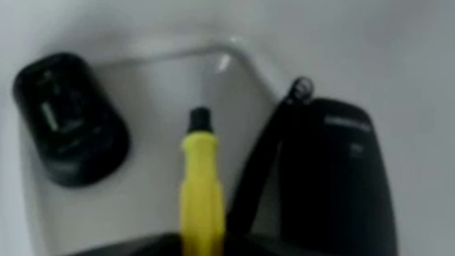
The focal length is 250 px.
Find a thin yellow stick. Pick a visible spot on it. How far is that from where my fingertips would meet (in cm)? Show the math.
Where the fingertips would meet: at (218, 228), depth ≈ 11.0 cm
Thin yellow stick: at (200, 208), depth ≈ 10.9 cm
Ahead = object depth − fingertip depth = 10.9 − 11.0 = -0.1 cm
Right of the fingertips ≈ -0.8 cm
Down from the fingertips ≈ -1.1 cm
Straight-line distance = √(ahead² + right² + down²) = √((-0.1)² + (-0.8)² + (-1.1)²) = 1.4 cm
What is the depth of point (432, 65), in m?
0.114
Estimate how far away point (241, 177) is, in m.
0.163
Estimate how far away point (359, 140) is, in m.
0.130
